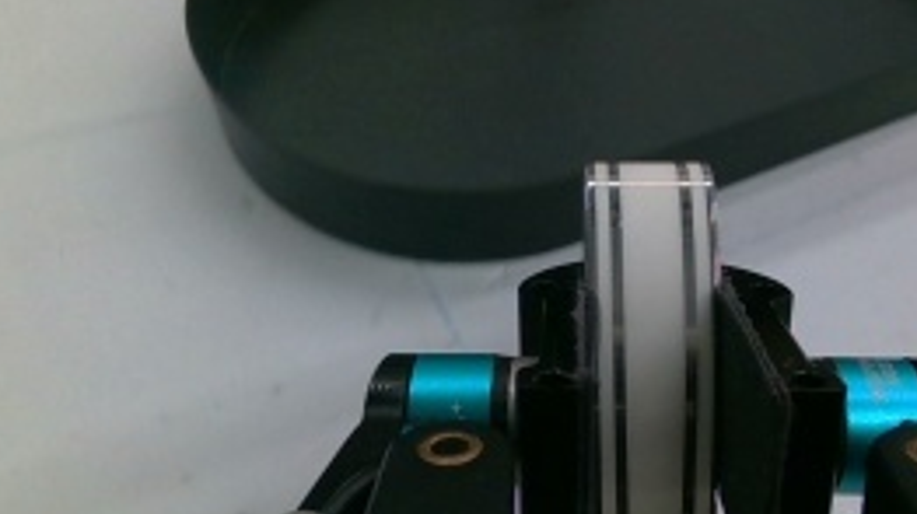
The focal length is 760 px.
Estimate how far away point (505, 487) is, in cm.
6.7
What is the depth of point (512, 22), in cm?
26.4
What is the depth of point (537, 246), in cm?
20.8
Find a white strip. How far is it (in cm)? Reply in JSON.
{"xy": [649, 229], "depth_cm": 9.3}
